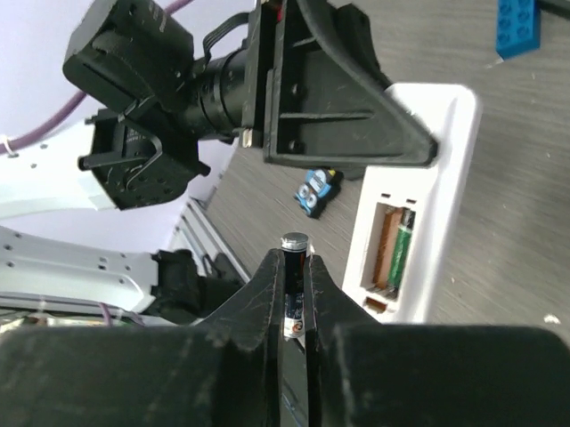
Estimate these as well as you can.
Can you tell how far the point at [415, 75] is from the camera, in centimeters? 44 cm.
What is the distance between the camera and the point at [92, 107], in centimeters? 66 cm.
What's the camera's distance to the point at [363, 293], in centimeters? 19 cm.
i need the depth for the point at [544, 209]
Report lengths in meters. 0.29 m.
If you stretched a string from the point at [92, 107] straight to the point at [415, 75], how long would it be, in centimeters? 52 cm.
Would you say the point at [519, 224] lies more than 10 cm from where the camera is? Yes.
